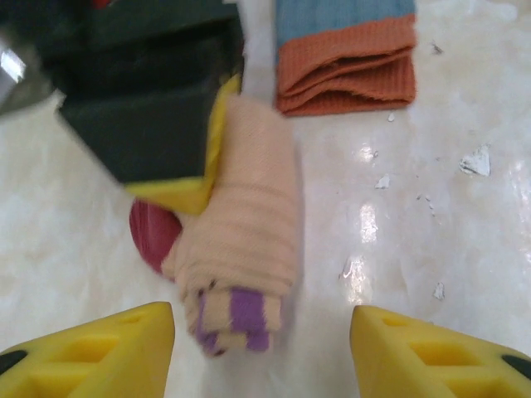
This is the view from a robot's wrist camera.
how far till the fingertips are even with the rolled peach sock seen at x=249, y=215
~4.2 cm
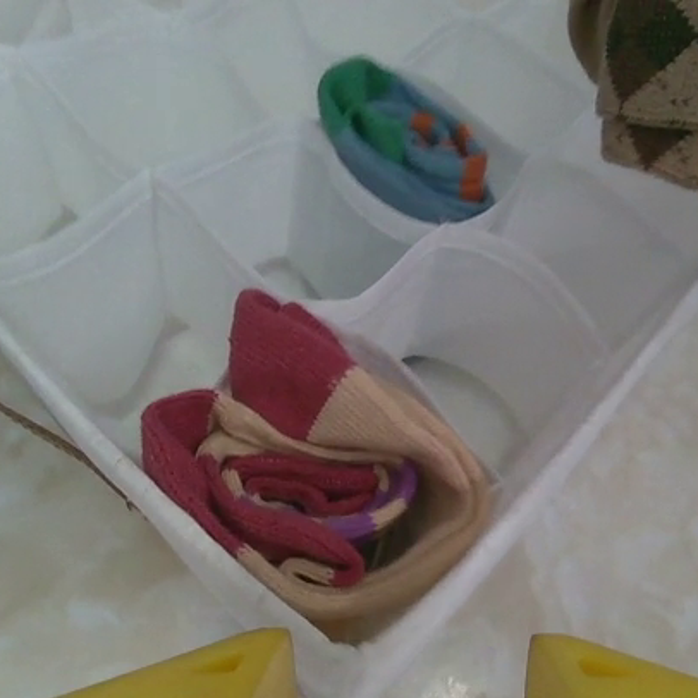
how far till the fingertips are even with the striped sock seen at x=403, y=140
~18.9 cm
